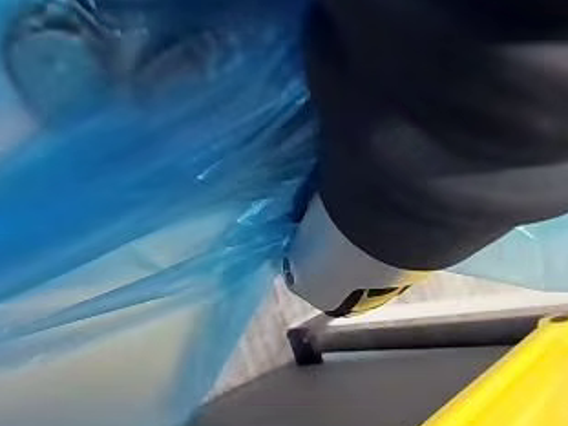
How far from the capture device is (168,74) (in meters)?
0.115

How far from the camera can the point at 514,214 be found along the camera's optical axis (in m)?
0.082

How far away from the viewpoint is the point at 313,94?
0.284ft

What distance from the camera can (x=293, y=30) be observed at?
10.0cm

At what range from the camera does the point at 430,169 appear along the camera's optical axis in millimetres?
78

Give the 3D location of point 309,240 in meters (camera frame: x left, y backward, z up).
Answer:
(-0.006, -0.119, -0.006)

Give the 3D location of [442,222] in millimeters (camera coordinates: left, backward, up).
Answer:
(-25, -86, -1)

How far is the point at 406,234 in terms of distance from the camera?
0.093 m

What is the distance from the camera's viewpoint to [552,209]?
0.266 feet

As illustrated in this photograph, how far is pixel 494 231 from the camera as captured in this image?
88 mm

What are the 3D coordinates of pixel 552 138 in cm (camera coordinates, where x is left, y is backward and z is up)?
(-3.4, -6.6, 0.9)

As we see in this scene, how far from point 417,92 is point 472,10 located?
0.043 feet

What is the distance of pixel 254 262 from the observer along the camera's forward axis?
14.3 cm

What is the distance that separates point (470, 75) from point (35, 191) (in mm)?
104
